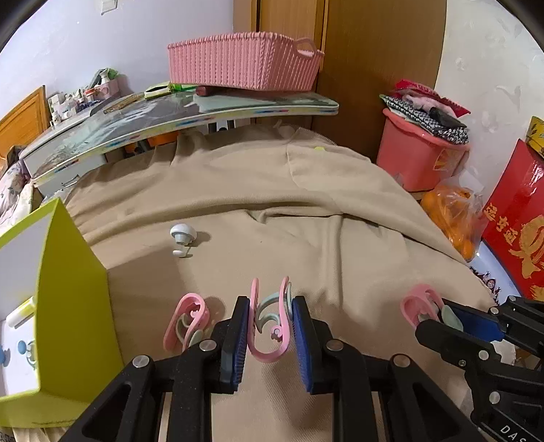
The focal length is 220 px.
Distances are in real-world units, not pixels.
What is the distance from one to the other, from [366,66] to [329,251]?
57.5cm

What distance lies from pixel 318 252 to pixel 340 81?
0.52 metres

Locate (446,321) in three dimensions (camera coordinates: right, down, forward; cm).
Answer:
(10.5, 5.6, 9.1)

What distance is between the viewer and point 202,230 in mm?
221

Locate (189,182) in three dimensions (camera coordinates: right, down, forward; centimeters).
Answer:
(-11.2, -5.4, 28.5)

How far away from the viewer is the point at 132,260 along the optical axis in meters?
0.19

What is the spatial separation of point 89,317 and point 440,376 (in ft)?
0.90

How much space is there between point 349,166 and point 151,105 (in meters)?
0.42

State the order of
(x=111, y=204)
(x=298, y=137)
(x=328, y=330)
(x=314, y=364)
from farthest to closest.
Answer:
(x=298, y=137) → (x=111, y=204) → (x=328, y=330) → (x=314, y=364)

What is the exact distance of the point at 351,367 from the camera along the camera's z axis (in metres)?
0.06

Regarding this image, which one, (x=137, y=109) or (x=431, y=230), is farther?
(x=137, y=109)

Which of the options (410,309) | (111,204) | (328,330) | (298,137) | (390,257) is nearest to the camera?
(328,330)

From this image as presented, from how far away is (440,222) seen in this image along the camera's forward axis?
19.06 inches

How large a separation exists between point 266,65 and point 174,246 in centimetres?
28.9

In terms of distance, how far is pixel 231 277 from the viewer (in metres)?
0.18

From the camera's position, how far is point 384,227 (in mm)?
225

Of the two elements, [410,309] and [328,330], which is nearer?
[328,330]

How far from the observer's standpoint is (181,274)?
0.600 ft

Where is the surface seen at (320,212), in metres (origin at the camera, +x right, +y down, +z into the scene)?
(0.053, -0.009, 0.238)

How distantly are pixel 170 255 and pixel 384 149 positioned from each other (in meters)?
0.68

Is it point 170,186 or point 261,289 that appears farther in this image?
point 170,186

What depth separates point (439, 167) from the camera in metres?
0.53

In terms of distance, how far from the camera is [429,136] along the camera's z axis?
44.7 cm
